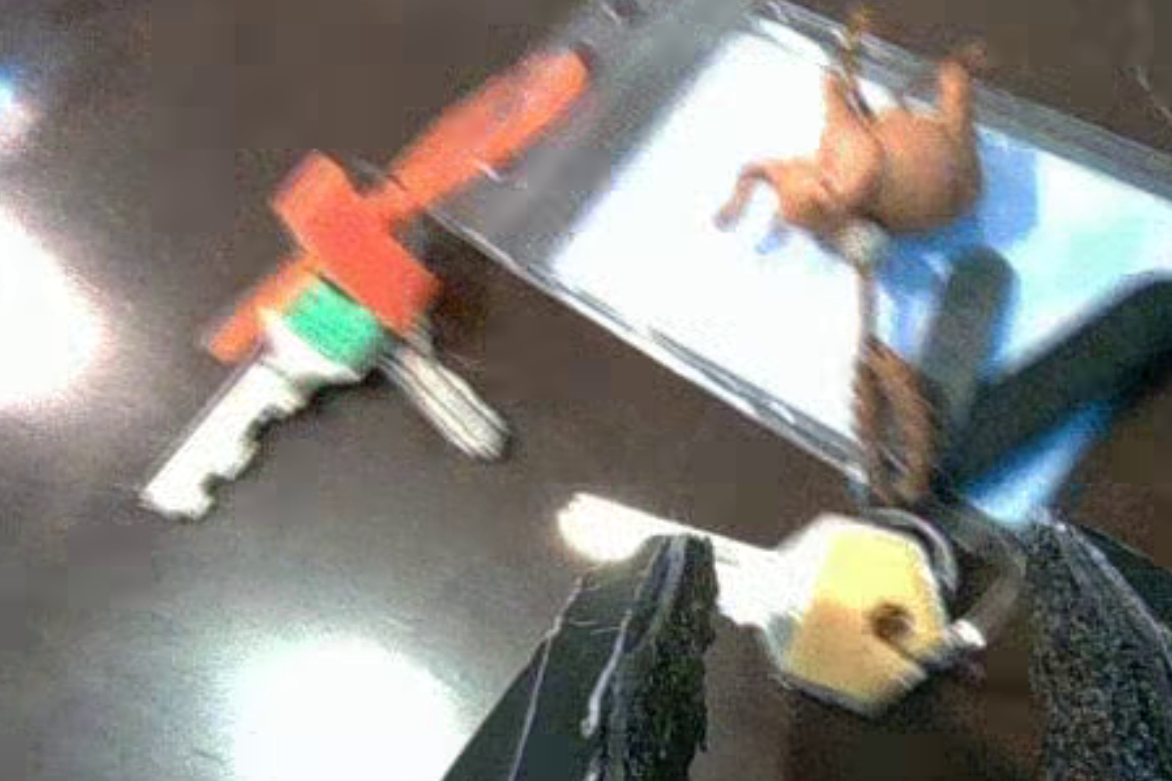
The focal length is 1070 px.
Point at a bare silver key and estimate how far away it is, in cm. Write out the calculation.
Pixel: (285, 374)
Endpoints: (188, 519), (312, 348)
Size in pixels = sqrt((312 - 188)^2 + (519 - 348)^2) = 211 px
Real size ≈ 3.2 cm
Distance = focal length * real size / size in pixels = 1070 * 3.2 / 211 = 16.2 cm
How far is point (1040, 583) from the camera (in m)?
0.103
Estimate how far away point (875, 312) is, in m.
0.143
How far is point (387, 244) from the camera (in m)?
0.154
